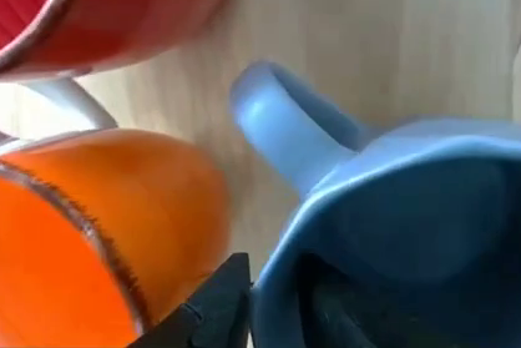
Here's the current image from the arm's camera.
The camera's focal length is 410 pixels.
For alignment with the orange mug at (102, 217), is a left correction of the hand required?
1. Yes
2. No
1. Yes

